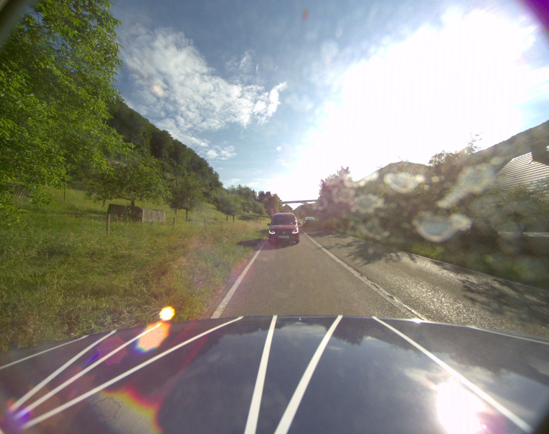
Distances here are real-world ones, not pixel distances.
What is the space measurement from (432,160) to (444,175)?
1572mm

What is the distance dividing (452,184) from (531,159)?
12711mm

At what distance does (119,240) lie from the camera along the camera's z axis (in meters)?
6.60

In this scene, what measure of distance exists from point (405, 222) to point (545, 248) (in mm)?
6277

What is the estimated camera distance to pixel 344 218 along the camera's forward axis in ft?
71.0

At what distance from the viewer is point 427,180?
52.4ft

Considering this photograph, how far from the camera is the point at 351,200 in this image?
826 inches

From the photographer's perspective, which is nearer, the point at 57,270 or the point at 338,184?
the point at 57,270

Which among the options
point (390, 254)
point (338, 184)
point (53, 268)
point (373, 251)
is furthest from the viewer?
point (338, 184)

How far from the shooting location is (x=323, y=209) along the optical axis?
28545 mm

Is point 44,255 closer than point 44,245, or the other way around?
point 44,255

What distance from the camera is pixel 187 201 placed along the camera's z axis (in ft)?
68.7

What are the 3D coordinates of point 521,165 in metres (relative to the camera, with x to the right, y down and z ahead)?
(24.04, -5.27, 18.85)

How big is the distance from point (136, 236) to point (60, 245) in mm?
2811

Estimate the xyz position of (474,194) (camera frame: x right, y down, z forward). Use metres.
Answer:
(6.42, -0.80, 6.24)

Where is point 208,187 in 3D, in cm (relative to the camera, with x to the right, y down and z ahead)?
(-2051, -953, 5894)

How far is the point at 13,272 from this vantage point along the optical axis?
12.3ft

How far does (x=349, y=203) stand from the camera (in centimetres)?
2056

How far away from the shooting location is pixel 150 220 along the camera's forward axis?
40.9 ft

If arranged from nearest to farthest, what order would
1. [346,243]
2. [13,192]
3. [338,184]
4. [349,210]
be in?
[13,192] < [346,243] < [349,210] < [338,184]

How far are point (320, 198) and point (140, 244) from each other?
82.7 feet

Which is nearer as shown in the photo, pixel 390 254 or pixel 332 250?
pixel 390 254

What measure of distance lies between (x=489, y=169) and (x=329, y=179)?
16.7 metres
